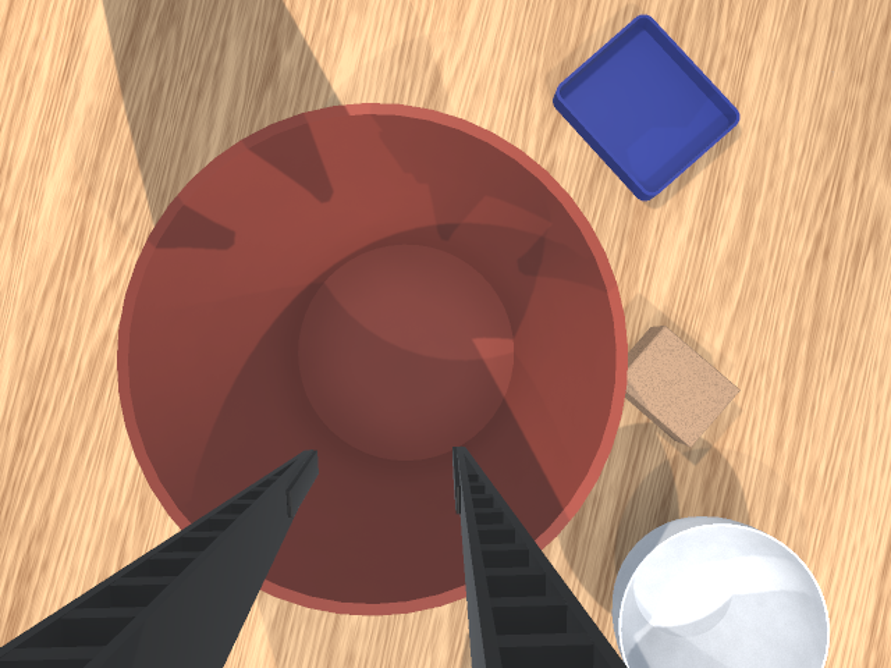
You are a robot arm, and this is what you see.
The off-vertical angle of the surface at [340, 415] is 90°.
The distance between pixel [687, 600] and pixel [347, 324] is 286 mm.
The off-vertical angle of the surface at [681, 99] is 90°.
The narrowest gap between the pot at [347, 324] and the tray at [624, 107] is 106 mm.
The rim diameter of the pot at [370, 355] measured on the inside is 188 mm.
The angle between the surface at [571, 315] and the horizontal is 82°.
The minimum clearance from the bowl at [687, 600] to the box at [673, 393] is 40 mm.
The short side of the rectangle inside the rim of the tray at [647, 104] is 79 mm.
